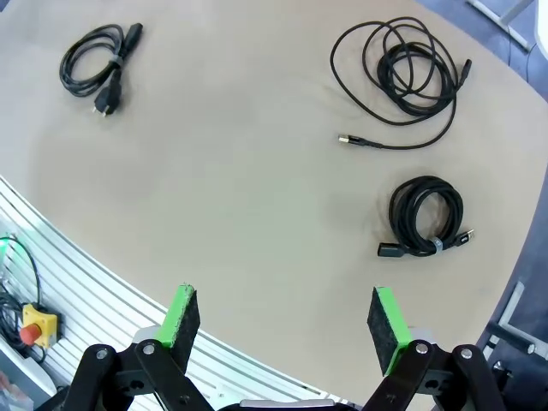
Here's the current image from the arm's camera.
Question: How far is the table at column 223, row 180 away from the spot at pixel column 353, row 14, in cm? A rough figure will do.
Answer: About 32 centimeters

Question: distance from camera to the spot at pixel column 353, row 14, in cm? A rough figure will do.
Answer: About 39 centimeters

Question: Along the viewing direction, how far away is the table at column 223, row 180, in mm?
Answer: About 388 millimeters

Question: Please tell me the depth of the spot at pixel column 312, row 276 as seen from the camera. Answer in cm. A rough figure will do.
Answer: About 38 centimeters

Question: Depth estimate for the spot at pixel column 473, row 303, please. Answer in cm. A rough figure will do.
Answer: About 38 centimeters

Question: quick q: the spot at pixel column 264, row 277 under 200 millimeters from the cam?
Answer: No

